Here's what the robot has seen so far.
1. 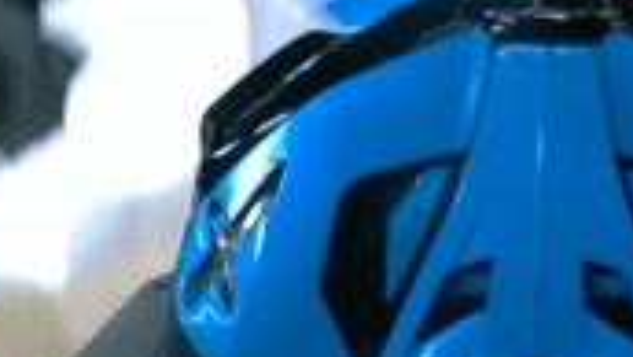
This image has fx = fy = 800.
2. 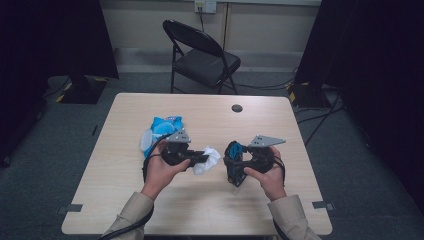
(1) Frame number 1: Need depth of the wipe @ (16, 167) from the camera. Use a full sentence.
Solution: The wipe @ (16, 167) has a depth from the camera of 12.9 cm.
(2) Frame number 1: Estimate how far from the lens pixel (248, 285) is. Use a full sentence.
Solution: Judging by eye, pixel (248, 285) is 6.5 cm from the camera.
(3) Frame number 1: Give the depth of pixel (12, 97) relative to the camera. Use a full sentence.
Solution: From where the picture was taken, pixel (12, 97) is about 12.9 cm away.
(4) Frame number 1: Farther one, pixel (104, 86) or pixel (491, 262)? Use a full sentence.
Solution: Depth comparison of pixel (104, 86) and pixel (491, 262): the farther is pixel (104, 86).
